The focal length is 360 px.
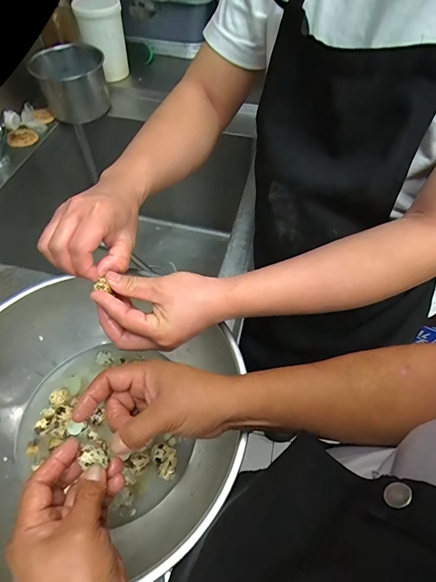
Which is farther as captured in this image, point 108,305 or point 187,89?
point 187,89

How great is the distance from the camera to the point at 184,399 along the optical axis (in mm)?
308

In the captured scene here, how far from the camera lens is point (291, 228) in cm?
48.2

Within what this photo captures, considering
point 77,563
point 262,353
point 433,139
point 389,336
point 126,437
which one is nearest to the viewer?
point 77,563

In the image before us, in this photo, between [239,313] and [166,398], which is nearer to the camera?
[166,398]

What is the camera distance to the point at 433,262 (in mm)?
354

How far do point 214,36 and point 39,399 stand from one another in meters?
0.55

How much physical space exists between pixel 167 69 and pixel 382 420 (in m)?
1.05

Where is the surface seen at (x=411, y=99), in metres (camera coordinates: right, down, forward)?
(0.184, -0.182, 0.338)

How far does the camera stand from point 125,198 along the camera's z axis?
1.352 feet

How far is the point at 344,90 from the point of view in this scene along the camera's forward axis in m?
0.36

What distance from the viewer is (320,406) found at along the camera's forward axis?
337 mm

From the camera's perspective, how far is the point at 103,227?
0.37 m

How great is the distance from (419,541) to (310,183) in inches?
14.05

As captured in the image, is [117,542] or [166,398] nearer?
[166,398]

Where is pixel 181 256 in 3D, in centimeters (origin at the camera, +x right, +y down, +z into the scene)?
(-11.2, -10.6, 108.8)

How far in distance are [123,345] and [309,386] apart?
199mm

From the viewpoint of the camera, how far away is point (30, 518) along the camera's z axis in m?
0.27

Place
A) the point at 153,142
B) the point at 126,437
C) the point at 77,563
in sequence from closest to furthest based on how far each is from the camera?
the point at 77,563 → the point at 126,437 → the point at 153,142

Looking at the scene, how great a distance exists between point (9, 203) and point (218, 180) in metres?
0.54

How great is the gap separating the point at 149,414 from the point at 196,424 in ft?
0.14

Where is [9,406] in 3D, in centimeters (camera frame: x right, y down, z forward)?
(-27.0, 15.0, 46.1)

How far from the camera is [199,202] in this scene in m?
1.11
